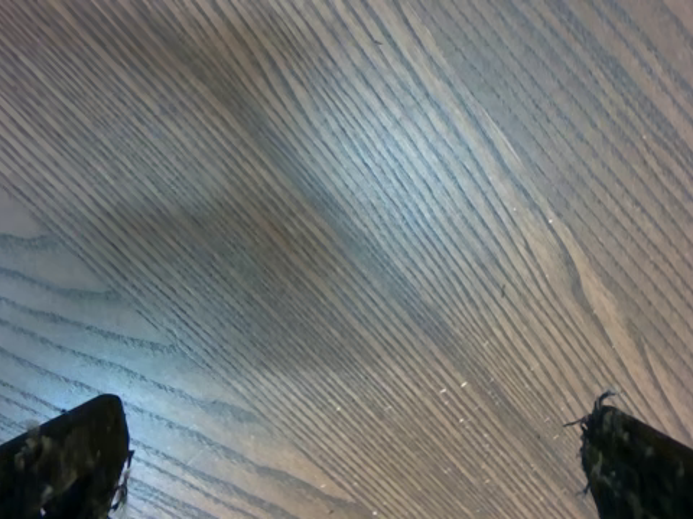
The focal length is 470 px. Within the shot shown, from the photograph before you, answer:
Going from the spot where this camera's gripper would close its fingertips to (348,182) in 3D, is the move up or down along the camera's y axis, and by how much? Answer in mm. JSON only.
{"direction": "up", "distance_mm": 66}

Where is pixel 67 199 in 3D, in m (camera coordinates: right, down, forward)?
(-0.107, -0.023, 0.182)

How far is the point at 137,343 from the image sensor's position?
198 millimetres

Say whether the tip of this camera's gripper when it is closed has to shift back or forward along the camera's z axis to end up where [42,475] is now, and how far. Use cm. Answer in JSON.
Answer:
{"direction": "back", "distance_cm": 2.3}

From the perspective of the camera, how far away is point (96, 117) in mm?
177

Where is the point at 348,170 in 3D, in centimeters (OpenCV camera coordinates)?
(0.1, -3.7, 19.5)

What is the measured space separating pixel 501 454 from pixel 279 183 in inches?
6.96

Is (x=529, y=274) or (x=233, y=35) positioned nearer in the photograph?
(x=233, y=35)

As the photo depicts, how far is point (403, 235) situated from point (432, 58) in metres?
0.074

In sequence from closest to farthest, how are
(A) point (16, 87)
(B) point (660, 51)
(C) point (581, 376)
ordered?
(A) point (16, 87), (B) point (660, 51), (C) point (581, 376)

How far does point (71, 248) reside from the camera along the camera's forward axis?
0.186 meters

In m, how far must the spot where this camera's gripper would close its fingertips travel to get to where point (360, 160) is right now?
0.125

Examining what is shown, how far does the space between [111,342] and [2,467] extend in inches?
5.50

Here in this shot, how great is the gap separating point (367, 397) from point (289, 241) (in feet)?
0.271

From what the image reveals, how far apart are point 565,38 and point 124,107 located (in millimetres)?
182

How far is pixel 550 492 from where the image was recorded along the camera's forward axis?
250 millimetres

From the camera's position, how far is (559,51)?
0.649 feet

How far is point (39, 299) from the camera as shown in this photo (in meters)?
0.188

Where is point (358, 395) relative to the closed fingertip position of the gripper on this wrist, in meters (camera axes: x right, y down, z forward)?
(0.004, 0.030, 0.124)

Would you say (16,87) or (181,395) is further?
(181,395)

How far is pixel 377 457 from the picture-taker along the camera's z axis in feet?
0.748

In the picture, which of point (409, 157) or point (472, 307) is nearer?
point (409, 157)

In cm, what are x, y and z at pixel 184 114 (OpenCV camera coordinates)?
(-6.2, -5.6, 18.1)

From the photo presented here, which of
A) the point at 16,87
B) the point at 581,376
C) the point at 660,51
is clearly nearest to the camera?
the point at 16,87

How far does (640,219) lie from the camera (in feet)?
0.728

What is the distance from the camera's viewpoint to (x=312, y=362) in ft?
0.694

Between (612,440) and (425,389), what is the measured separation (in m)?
0.143
